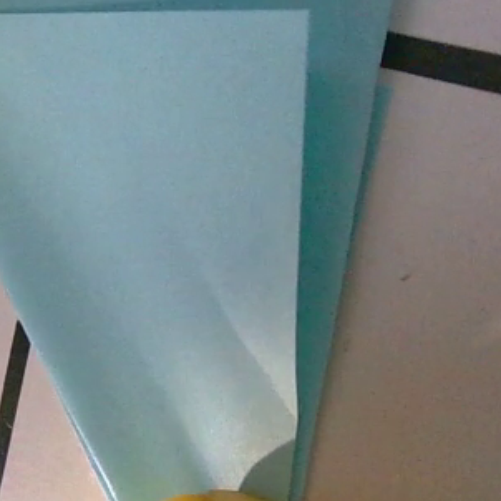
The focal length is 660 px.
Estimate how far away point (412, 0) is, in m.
0.07
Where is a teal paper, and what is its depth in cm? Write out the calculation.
Location: (120, 150)
Endpoints: (101, 15), (108, 484)
Size in the image = √((108 - 101)² + (484 - 15)²) = 469 px
Actual size ≈ 7.1 cm
Depth = focal length × actual size / size in the image = 660 × 7.1 / 469 = 10.0 cm
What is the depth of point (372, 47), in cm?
7.6
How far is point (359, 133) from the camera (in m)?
0.08
